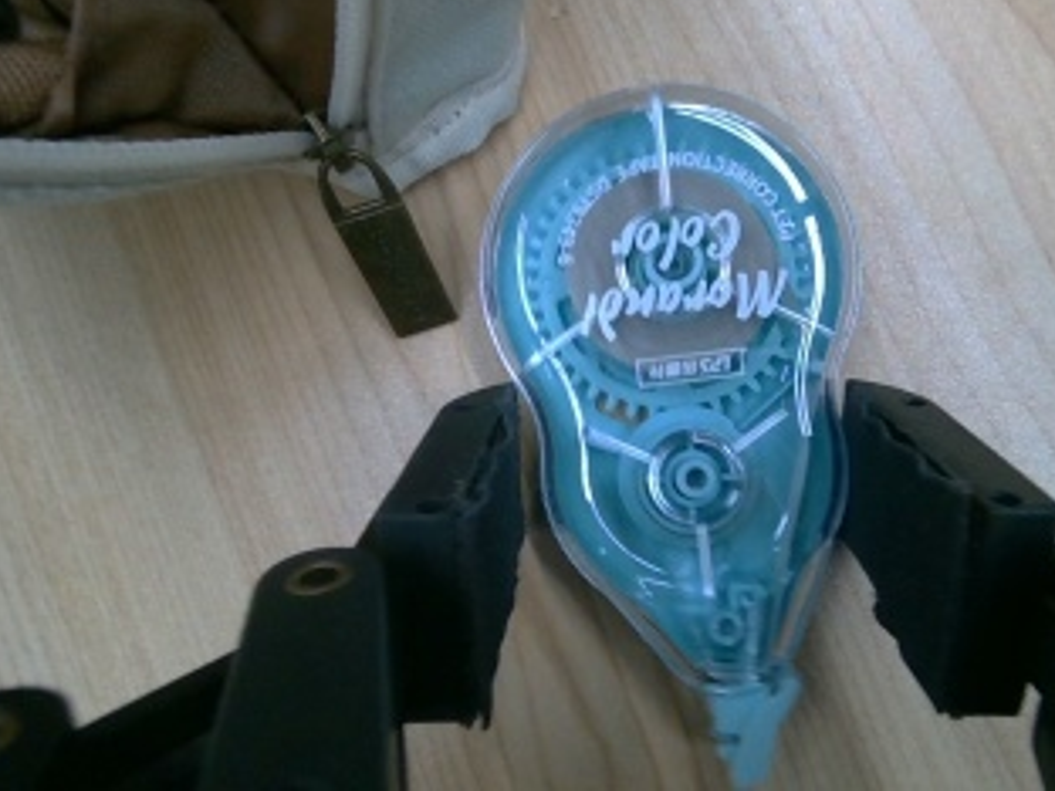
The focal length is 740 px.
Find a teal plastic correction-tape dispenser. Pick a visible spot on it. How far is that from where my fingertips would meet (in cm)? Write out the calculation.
Where the fingertips would meet: at (675, 427), depth ~ 11.2 cm
Teal plastic correction-tape dispenser: at (671, 251), depth ~ 8.5 cm
Ahead = object depth - fingertip depth = 8.5 - 11.2 = -2.7 cm
Right of the fingertips ~ -0.3 cm
Down from the fingertips ~ -2.2 cm
Distance = sqrt(ahead**2 + right**2 + down**2) = sqrt((-2.7)**2 + (-0.3)**2 + (-2.2)**2) = 3.5 cm
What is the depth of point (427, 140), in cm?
10.3
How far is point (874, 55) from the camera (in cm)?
11.4
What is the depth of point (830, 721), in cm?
10.6
